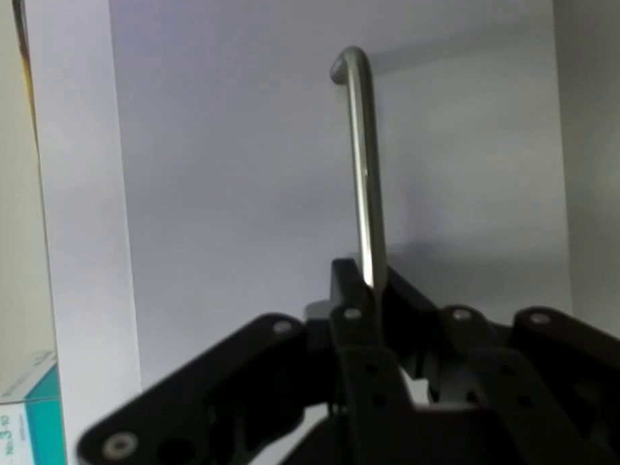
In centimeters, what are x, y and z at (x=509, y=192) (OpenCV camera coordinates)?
(6.8, -1.4, 17.6)

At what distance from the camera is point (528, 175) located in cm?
17.6

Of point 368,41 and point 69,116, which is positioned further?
point 69,116

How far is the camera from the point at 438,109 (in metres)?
0.174

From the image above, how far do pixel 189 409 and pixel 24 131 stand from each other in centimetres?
77.5

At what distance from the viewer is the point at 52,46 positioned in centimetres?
21.5

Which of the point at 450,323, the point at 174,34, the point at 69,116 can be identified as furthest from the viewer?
the point at 69,116

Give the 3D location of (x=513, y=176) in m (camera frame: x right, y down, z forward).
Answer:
(0.069, -0.019, 0.176)

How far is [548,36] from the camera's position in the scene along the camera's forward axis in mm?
176

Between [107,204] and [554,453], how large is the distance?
7.66 inches

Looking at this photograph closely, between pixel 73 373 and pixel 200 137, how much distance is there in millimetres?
127

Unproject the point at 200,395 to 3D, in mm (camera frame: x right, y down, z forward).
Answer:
(-21, 31, 94)

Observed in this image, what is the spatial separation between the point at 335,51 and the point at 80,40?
123 mm

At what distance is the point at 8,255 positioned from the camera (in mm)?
730

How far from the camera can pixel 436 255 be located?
0.174 meters

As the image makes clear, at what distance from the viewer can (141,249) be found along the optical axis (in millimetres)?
163

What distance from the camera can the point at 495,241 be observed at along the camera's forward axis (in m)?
0.176

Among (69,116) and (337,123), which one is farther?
(69,116)

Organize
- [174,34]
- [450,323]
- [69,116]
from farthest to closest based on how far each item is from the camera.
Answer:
1. [69,116]
2. [174,34]
3. [450,323]

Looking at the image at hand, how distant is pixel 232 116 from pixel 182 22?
3.5 centimetres

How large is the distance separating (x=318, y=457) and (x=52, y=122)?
19.5 cm

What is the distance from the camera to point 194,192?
0.541 feet
